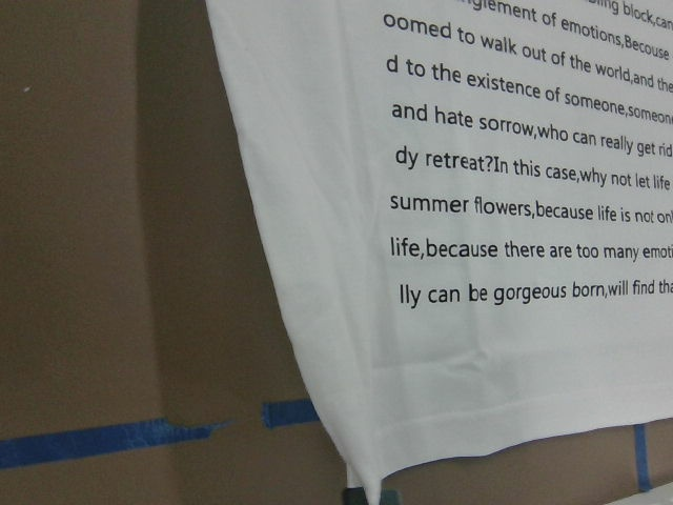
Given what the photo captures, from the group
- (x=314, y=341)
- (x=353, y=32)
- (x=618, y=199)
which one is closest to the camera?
(x=314, y=341)

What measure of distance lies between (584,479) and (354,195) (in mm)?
210

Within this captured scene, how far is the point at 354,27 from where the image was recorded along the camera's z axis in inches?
9.04

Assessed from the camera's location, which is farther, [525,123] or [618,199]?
[618,199]

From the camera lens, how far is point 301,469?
0.685 feet

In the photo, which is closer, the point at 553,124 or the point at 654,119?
the point at 553,124

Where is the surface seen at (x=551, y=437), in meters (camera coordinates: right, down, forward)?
(0.117, 0.099, 0.267)

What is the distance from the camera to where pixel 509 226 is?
0.860 feet

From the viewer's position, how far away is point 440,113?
248 mm

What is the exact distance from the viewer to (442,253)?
243mm

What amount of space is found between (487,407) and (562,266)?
9.2 cm

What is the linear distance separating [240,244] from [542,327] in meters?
0.170

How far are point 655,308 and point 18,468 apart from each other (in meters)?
0.342

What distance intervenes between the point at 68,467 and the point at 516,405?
20.7 centimetres

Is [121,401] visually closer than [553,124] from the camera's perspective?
Yes

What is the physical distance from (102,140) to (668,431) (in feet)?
1.173

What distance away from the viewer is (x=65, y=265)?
0.582 ft

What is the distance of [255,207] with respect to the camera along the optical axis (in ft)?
0.591

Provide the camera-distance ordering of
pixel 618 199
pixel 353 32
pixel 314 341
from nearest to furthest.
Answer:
pixel 314 341 < pixel 353 32 < pixel 618 199

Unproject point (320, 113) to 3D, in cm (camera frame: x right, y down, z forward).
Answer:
(-0.7, -6.3, 21.5)

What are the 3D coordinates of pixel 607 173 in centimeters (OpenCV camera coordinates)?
(16.4, -5.0, 29.6)

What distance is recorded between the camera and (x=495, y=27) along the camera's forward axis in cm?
26.7

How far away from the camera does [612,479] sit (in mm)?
285
